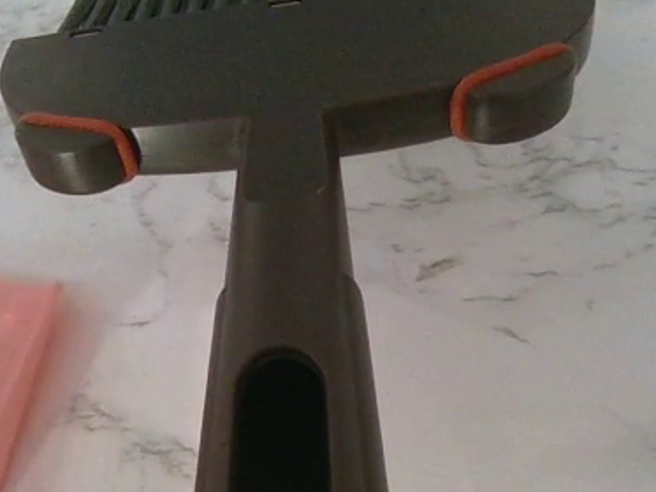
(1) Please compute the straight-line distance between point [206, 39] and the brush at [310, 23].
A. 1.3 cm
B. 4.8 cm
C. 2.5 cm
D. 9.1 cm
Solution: C
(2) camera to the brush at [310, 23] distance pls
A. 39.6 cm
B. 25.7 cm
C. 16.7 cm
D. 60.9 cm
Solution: C
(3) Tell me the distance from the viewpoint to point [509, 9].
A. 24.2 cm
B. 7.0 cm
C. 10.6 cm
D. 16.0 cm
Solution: D
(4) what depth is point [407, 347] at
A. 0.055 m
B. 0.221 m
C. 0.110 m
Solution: B
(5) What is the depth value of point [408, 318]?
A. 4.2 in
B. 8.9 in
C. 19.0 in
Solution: B
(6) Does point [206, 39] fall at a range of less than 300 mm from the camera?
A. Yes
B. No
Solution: A
